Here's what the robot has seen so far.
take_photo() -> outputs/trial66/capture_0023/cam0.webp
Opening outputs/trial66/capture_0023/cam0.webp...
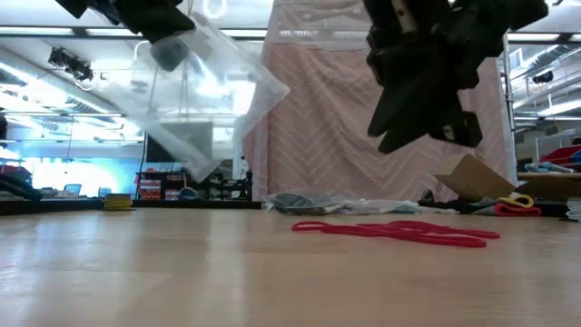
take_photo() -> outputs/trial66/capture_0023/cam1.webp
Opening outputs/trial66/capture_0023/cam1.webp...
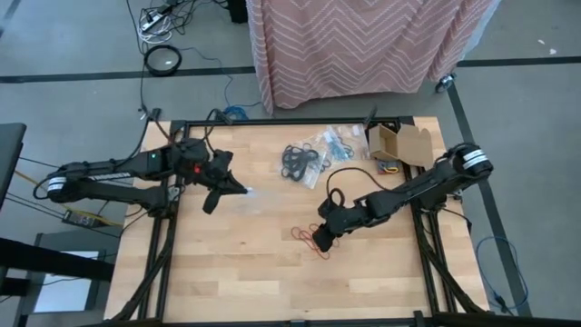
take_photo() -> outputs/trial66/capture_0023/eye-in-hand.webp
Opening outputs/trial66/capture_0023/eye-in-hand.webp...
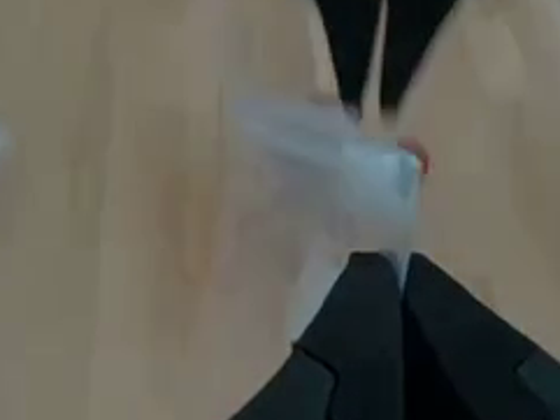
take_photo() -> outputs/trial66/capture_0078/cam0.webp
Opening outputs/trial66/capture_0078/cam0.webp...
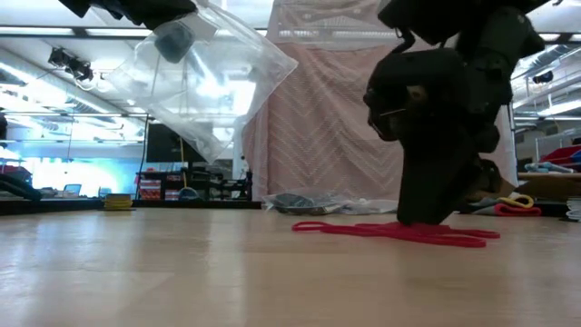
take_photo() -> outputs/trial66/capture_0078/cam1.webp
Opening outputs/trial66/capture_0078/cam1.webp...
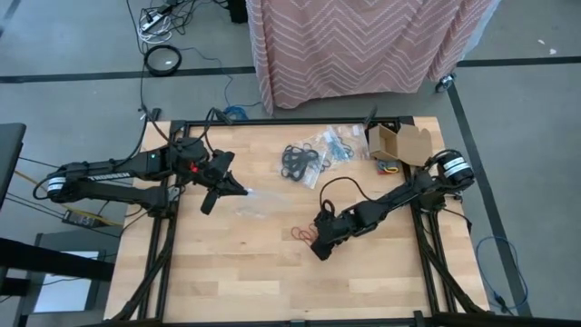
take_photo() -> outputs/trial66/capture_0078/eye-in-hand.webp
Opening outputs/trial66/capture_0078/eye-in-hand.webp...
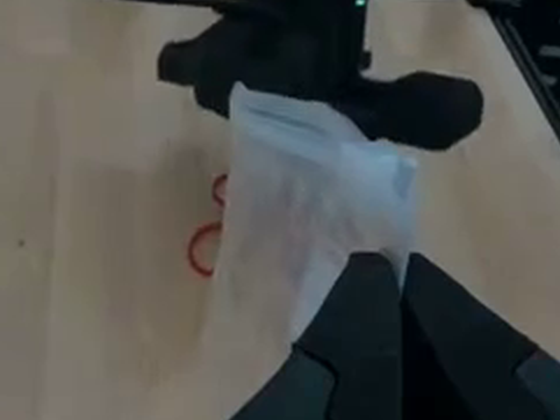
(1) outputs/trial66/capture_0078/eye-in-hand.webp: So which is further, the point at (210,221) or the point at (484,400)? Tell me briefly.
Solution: I think the point at (210,221).
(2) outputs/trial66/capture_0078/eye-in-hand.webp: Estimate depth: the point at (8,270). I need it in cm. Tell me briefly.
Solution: About 39.5 cm.
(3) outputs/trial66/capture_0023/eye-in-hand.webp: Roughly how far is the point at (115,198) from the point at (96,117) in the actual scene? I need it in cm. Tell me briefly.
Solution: 5.8 cm
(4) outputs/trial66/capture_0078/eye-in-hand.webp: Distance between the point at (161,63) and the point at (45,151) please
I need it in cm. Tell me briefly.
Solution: Approximately 8.7 cm.
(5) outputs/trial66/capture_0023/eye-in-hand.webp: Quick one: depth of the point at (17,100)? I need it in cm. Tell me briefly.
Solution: Estimated at 42.6 cm.
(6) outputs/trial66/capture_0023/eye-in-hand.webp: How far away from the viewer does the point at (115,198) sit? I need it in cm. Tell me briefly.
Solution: Maybe 40.3 cm.
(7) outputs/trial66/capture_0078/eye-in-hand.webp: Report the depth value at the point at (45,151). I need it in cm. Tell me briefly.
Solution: Looks like 45.3 cm.
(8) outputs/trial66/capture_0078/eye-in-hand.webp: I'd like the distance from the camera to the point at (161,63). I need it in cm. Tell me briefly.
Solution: I'd estimate 44.1 cm.
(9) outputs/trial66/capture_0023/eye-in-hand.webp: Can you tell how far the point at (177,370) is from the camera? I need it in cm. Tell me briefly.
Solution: I'd say 35.4 cm.
